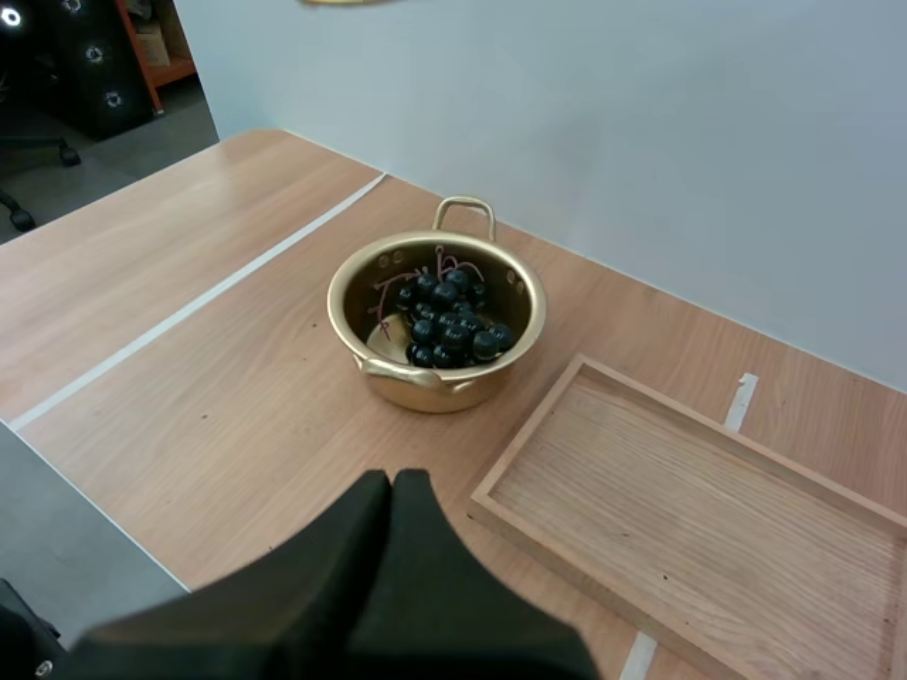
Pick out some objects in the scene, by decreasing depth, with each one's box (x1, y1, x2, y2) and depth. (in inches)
1. orange shelf: [149, 57, 196, 88], 86.8 in
2. cardboard box: [136, 21, 170, 67], 81.9 in
3. black office chair: [0, 136, 81, 232], 64.9 in
4. gold metal pot: [327, 197, 547, 414], 17.8 in
5. wooden tray: [471, 357, 907, 680], 13.9 in

